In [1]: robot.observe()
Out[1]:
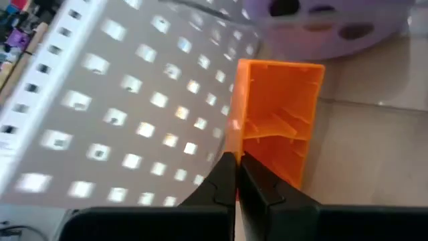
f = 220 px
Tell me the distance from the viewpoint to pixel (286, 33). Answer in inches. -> 5.7 in
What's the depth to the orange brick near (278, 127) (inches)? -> 4.5 in
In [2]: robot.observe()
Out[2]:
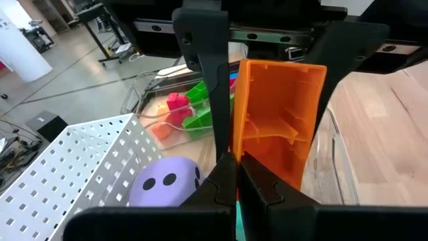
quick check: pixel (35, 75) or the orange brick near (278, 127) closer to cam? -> The orange brick near (278, 127)
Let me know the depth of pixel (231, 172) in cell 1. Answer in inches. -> 3.2 in
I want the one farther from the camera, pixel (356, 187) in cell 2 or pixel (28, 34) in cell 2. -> Pixel (28, 34) in cell 2
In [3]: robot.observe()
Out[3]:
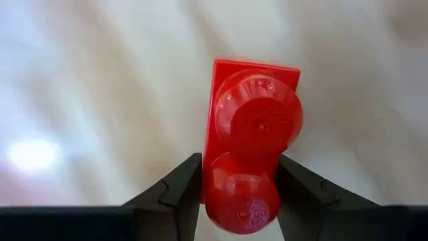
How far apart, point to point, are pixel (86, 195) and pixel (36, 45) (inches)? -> 4.1 in
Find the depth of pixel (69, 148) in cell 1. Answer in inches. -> 3.9 in
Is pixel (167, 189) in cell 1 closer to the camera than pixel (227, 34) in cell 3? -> No
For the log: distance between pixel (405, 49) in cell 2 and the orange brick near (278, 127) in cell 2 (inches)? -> 3.6 in
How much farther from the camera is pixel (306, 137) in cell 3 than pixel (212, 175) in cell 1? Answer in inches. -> 2.0 in
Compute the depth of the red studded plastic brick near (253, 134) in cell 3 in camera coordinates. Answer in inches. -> 2.5 in
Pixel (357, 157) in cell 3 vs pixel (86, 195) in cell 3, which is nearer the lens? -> Pixel (357, 157) in cell 3
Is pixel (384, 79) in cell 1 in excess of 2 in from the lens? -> Yes
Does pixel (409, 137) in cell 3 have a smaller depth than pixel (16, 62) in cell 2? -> Yes
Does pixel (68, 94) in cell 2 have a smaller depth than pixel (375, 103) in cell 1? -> No
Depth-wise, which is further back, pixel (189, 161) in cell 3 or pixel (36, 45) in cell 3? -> Pixel (36, 45) in cell 3
